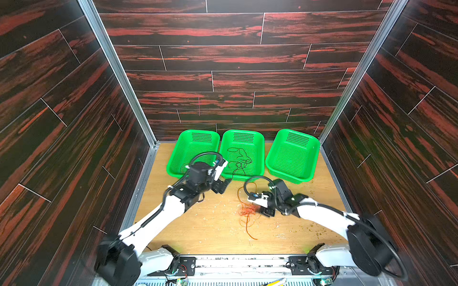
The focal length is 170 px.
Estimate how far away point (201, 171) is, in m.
0.60
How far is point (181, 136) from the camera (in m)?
1.15
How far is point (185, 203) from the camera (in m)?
0.55
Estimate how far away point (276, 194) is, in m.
0.69
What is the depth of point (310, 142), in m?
1.13
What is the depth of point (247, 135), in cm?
117.0
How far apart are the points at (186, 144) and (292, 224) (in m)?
0.81
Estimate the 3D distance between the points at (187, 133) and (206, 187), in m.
0.59
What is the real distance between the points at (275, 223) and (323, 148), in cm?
70.2
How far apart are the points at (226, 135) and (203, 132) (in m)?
0.15
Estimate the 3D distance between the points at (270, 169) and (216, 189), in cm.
38.9
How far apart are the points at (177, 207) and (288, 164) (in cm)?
78.3
